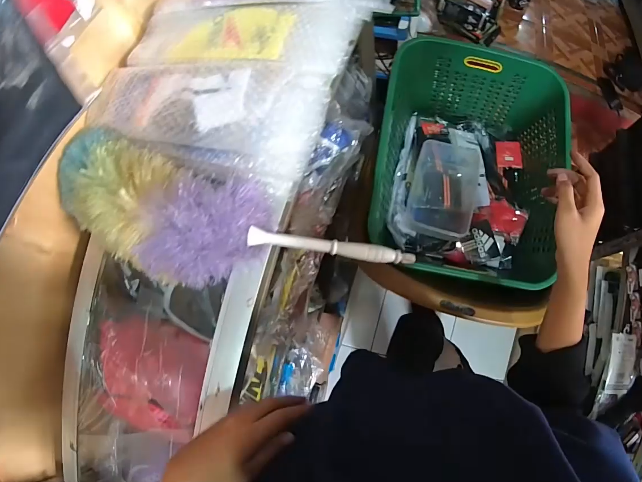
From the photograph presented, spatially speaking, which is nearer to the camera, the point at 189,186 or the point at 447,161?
the point at 189,186

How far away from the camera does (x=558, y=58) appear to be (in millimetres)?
1048

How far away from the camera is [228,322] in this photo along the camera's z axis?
40.0 cm

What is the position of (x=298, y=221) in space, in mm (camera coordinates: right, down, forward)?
(-37, -32, 564)

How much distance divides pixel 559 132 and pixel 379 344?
3.246 feet

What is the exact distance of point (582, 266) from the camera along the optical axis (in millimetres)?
301

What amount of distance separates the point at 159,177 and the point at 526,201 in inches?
33.72

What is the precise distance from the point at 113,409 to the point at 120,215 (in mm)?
294

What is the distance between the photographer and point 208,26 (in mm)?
438

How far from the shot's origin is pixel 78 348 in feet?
1.413

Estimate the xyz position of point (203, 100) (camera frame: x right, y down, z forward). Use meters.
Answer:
(-0.147, -0.172, 0.387)

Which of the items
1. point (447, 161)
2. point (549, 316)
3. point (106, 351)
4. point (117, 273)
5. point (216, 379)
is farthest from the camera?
point (447, 161)

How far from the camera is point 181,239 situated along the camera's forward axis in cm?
35.8

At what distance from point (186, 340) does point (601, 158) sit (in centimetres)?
132.7

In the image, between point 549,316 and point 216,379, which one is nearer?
point 549,316

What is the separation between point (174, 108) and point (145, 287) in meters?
0.248

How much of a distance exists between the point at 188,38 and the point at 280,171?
0.280 metres

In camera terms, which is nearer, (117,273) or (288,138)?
(288,138)

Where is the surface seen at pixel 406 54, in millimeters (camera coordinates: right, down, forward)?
(184, -430, 702)

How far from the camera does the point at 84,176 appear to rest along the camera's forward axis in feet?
1.208

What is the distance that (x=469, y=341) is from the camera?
1.226 metres

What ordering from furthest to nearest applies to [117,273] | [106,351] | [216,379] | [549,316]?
[117,273], [106,351], [216,379], [549,316]

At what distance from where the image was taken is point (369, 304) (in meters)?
1.377
